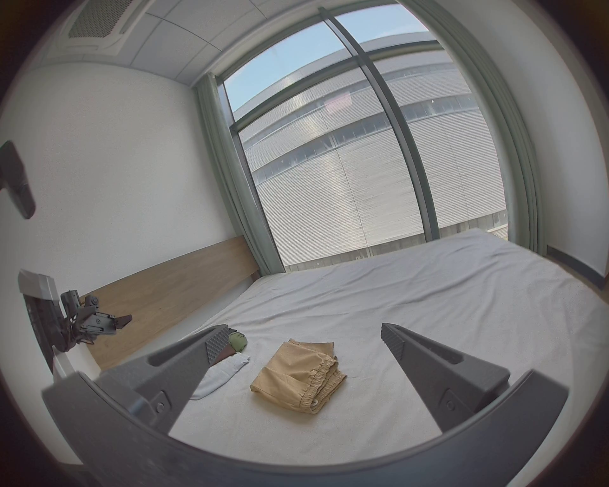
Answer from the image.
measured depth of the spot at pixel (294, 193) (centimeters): 147.4
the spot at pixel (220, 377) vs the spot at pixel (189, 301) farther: spot at pixel (189, 301)
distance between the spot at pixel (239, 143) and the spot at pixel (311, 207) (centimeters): 108.5
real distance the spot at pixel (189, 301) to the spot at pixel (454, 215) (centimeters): 200.6
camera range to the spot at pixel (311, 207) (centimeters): 144.6
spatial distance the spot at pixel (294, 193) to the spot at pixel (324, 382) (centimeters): 140.3
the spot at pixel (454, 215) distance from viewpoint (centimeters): 95.5
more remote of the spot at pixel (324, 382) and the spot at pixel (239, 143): spot at pixel (239, 143)
